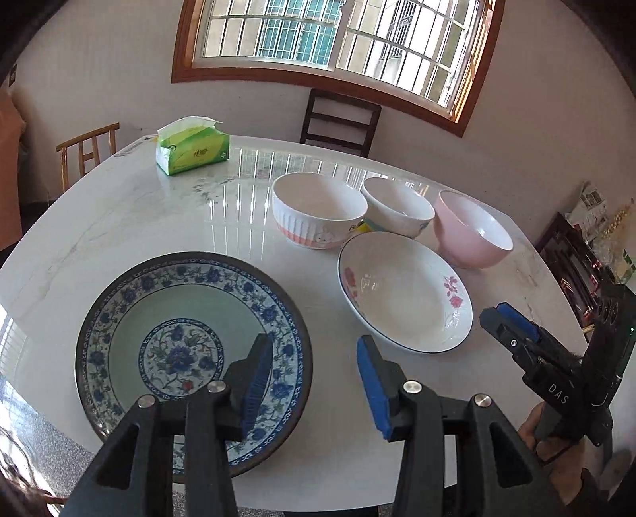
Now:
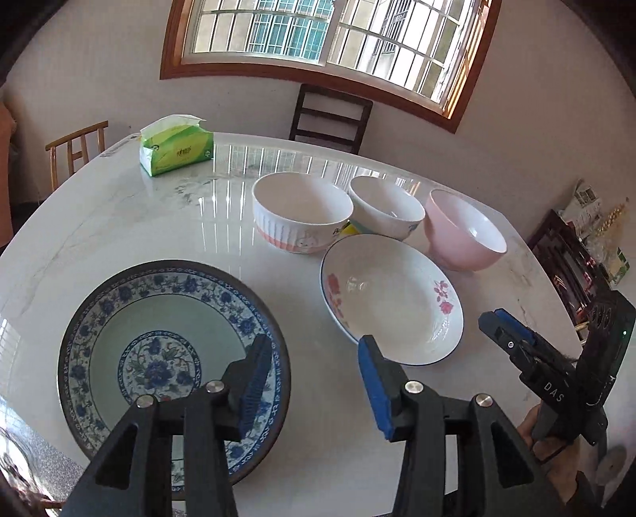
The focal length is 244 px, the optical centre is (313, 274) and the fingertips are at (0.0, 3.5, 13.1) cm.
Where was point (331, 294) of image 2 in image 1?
[348, 286]
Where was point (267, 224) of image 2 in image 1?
[287, 220]
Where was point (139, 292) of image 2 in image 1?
[161, 282]
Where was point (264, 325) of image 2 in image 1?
[287, 313]
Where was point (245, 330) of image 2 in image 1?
[267, 317]
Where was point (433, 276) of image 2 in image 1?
[443, 272]
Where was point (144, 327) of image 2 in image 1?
[167, 315]
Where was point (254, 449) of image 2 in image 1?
[277, 431]
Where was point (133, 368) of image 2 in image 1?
[154, 354]
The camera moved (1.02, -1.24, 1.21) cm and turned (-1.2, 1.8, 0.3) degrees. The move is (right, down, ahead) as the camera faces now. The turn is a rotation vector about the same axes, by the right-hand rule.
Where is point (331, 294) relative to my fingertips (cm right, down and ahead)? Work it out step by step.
In image 1: (348, 286)
Lens distortion: small
Without the rotation = (348, 286) rotated by (1.2, -1.8, -0.3) degrees = (340, 281)
Parallax in y = 281 - 294 = -13 px
Pixels from centre = 281 - 274 = 7 px
Depth = (focal length * move down - pixels from centre * move ahead) / parallax = (244 * (-1.24) - 7 * 1.21) / (-13) = (-302.56 - 8.47) / (-13) = -311.03 / (-13) = 23.9 cm
Right of the camera = (x - centre x) * depth / focal length = (331 - 313) * 23.9 / 244 = 1.8 cm
Down from the camera = (y - centre y) * depth / focal length = (294 - 274) * 23.9 / 244 = 2.0 cm
Offset = (right, down, depth) - fingertips = (1.8, 2.0, 23.9) - (0.0, 3.5, 13.1) = (1.8, -1.5, 10.8) cm
Would the fingertips close on that exact spot? no
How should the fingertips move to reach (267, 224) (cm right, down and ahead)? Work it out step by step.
In image 1: (287, 220)
Lens distortion: small
Without the rotation = (287, 220) rotated by (1.2, -1.8, -0.3) degrees = (279, 215)
Parallax in x = 279 - 267 = 12 px
Pixels from centre = 279 - 313 = -34 px
Depth = (focal length * move right - pixels from centre * move ahead) / parallax = (244 * 1.02 - (-34) * 1.21) / 12 = (248.88 - (-41.14)) / 12 = 290.02 / 12 = 24.2 cm
Right of the camera ~ -4.7 cm
Down from the camera ~ -5.1 cm
Offset = (right, down, depth) - fingertips = (-4.7, -5.1, 24.2) - (0.0, 3.5, 13.1) = (-4.7, -8.6, 11.1) cm
Would the fingertips close on that exact spot? no
